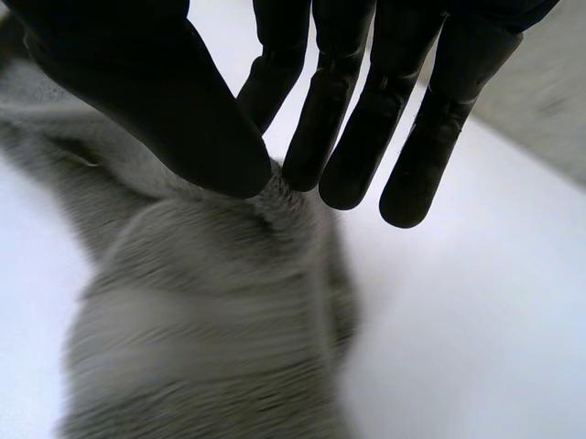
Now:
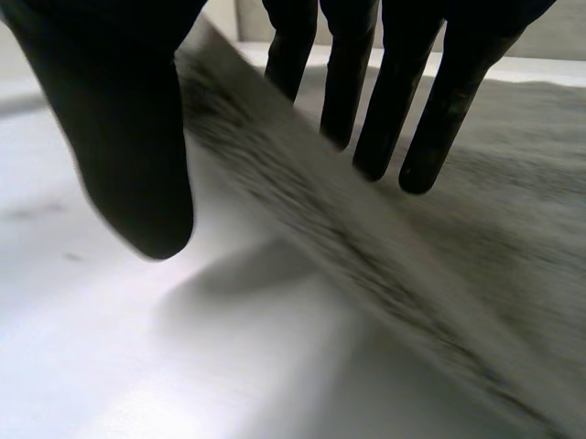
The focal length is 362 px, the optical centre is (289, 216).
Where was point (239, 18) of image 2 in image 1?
out of view
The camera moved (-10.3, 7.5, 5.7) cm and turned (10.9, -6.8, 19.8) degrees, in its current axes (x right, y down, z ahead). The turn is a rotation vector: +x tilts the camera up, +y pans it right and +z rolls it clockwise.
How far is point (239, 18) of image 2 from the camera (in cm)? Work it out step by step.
Same point in image 1: out of view, so can't triangulate
Depth by eye ≈ 87.6 cm
